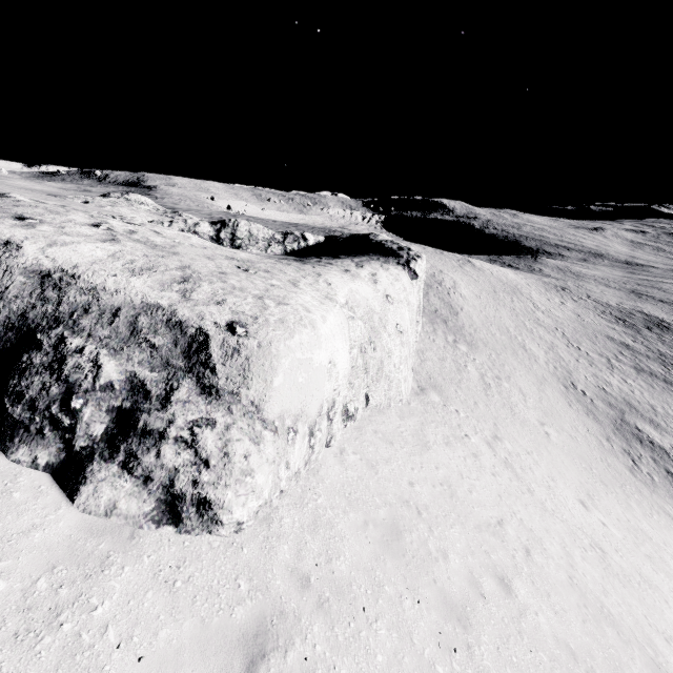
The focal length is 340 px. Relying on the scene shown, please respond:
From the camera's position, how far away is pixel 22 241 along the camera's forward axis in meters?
6.91

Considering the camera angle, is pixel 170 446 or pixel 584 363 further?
pixel 584 363

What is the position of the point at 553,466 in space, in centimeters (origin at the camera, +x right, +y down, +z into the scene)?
(1300, 777, 2014)

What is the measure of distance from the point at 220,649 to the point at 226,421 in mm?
3190

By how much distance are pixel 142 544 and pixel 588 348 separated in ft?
168

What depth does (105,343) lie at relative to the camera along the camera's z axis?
20.7 ft

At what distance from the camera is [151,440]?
228 inches

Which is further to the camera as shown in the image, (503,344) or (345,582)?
(503,344)

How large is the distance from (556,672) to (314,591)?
5195mm

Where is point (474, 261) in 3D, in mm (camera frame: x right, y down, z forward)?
(25183, -13693, 61281)

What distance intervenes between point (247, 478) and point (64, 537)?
260 cm

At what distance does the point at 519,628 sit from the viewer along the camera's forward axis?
7.09m

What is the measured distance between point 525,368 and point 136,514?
1386 inches

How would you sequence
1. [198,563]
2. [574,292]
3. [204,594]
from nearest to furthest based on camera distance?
[204,594], [198,563], [574,292]

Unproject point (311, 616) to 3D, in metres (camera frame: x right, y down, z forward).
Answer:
(-0.38, 4.35, 5.22)

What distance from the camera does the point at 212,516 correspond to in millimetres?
5715

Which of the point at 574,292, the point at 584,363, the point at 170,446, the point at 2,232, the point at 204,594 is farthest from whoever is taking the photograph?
the point at 574,292

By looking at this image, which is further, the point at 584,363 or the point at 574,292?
the point at 574,292

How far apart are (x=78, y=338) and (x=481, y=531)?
1127 cm

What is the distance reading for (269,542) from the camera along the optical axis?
6.07 meters

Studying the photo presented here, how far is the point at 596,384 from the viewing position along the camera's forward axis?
35.2 meters

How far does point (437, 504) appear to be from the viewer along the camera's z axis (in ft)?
32.9

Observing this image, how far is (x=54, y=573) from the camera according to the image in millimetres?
4234
